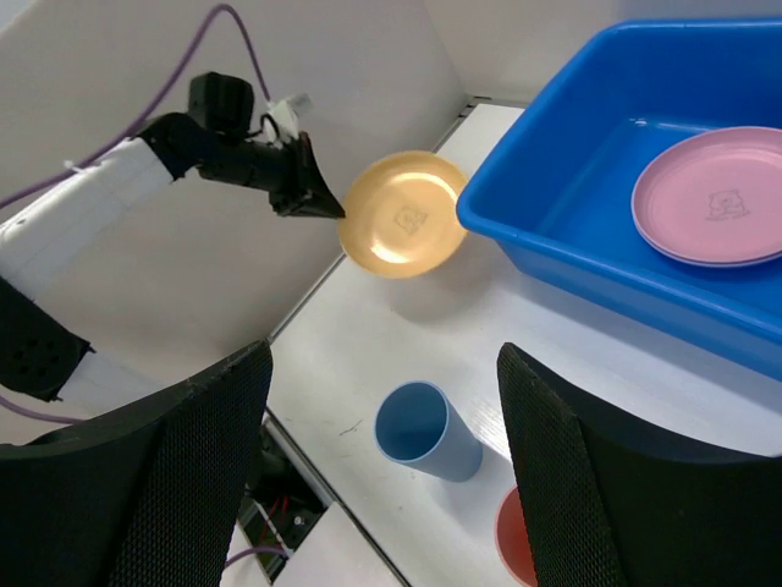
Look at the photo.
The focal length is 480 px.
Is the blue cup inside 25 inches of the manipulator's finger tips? yep
